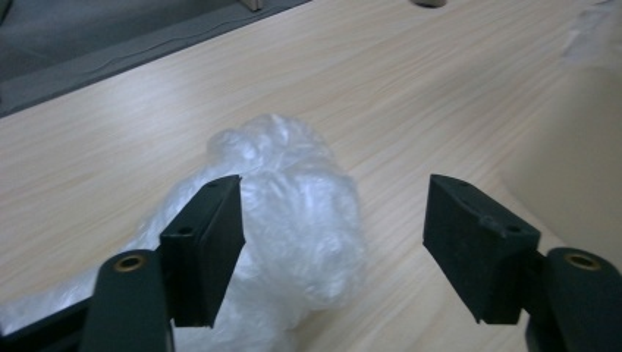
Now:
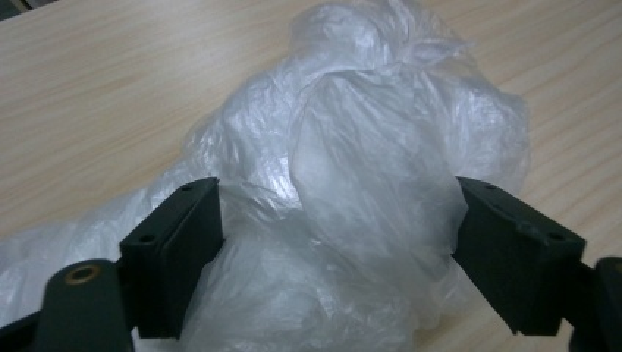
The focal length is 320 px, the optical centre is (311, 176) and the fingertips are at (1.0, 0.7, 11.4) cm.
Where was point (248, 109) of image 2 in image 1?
[178, 202]
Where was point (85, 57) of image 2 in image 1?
[54, 157]
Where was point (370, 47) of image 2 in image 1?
[252, 159]
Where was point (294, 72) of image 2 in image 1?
[206, 177]
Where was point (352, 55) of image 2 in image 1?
[242, 164]
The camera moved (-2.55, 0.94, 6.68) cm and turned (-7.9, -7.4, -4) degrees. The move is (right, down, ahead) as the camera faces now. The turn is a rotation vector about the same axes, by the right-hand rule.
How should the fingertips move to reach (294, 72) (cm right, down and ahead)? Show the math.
In image 1: (206, 177)
Lens distortion: small
With the camera's turn undone = (206, 177) rotated by (7.9, 7.4, 4) degrees = (251, 128)
Shift in y = 128 − 72 = 56 px
Pixels from centre = 128 − 176 = -48 px
Depth = (focal length × move down − pixels from centre × move ahead) / shift = (320 × 0.94 − (-48) × 6.68) / 56 = (300.8 − (-320.64)) / 56 = 621.44 / 56 = 11.1 cm
Right of the camera = (x − centre x) × depth / focal length = (294 − 311) × 11.1 / 320 = -0.6 cm
Down from the camera = (y − centre y) × depth / focal length = (72 − 176) × 11.1 / 320 = -3.6 cm
From the fingertips = (right, down, depth) − fingertips = (-0.6, -3.6, 11.1) − (1.0, 0.7, 11.4) = (-1.6, -4.3, -0.3) cm
Between the fingers? no
